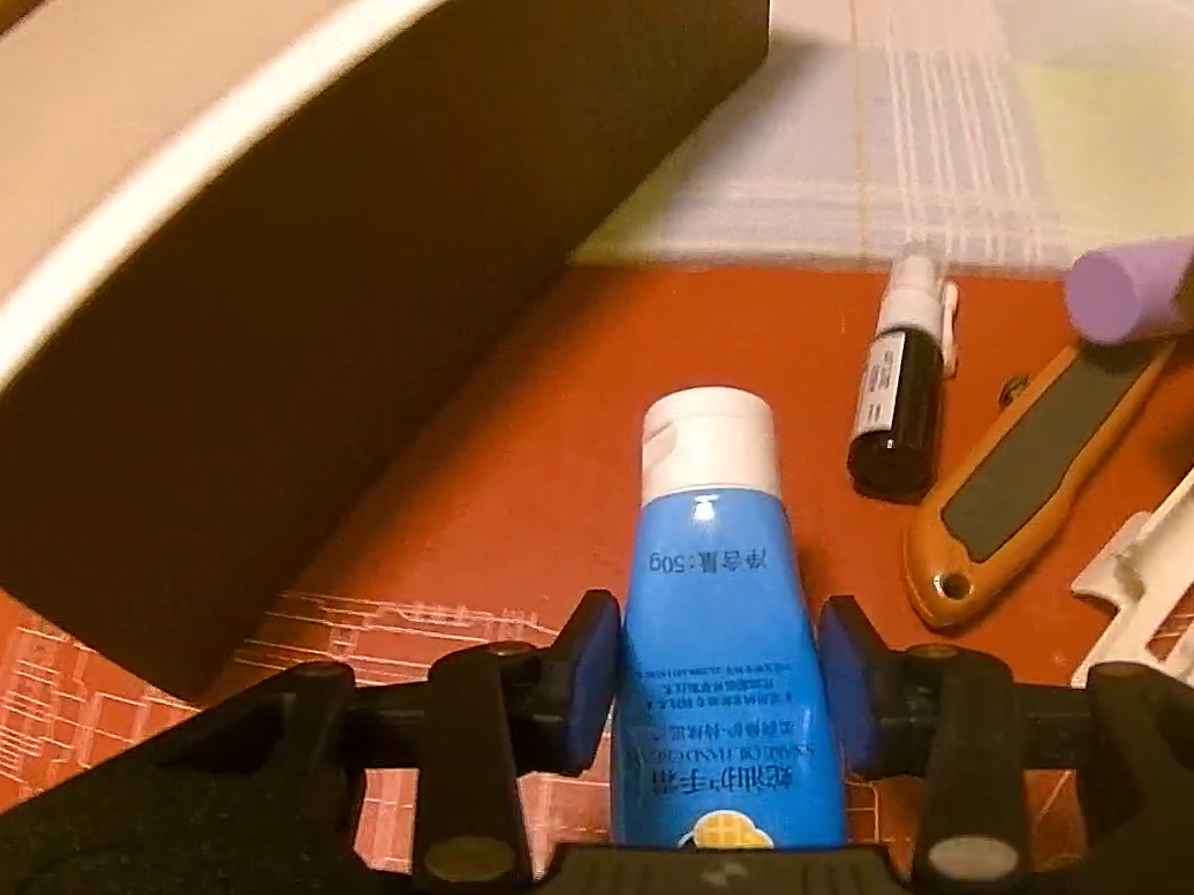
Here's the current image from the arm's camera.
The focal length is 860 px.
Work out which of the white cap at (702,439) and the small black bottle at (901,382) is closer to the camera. The white cap.
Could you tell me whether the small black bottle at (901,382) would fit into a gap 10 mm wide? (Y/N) N.
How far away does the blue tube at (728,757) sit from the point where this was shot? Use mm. 125 mm.
